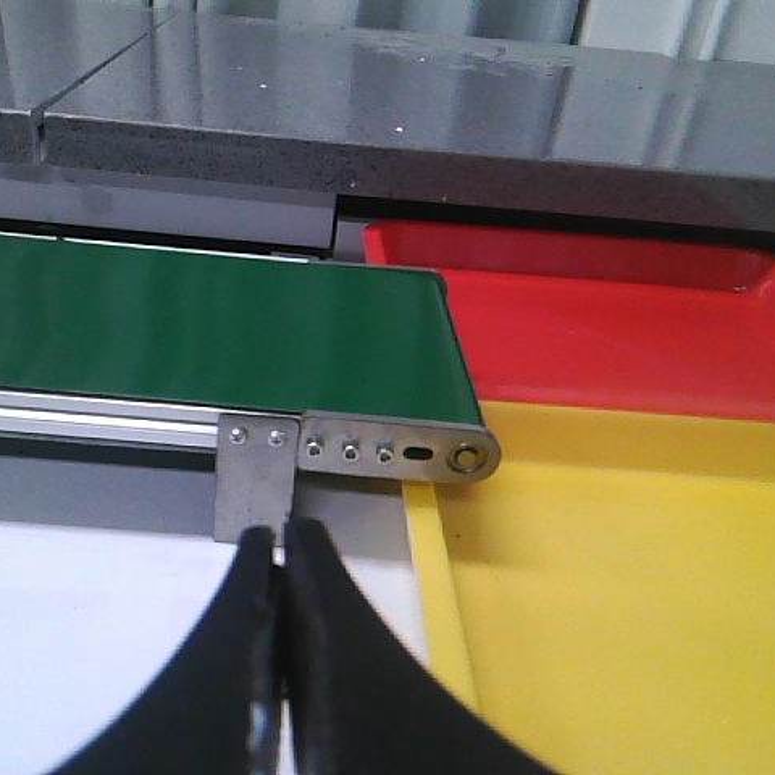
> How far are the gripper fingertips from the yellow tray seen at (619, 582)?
276 millimetres
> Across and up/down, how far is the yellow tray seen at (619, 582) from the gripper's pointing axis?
right by 143 millimetres / down by 136 millimetres
